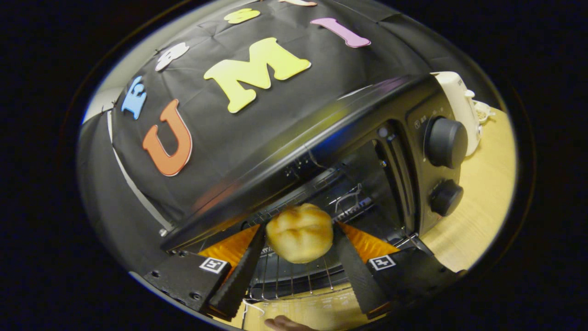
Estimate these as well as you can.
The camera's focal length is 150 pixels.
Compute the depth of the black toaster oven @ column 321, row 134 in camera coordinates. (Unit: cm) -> I'd estimate 6.4 centimetres.
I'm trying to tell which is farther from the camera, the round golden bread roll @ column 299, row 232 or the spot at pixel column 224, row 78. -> The spot at pixel column 224, row 78, I'd say.
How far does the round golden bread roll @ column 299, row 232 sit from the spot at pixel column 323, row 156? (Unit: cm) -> About 8.3 centimetres, straight-line.
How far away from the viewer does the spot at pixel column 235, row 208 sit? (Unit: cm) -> 7.2 centimetres.
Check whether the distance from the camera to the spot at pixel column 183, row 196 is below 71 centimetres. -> Yes
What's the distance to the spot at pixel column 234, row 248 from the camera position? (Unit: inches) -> 3.8 inches from the camera.
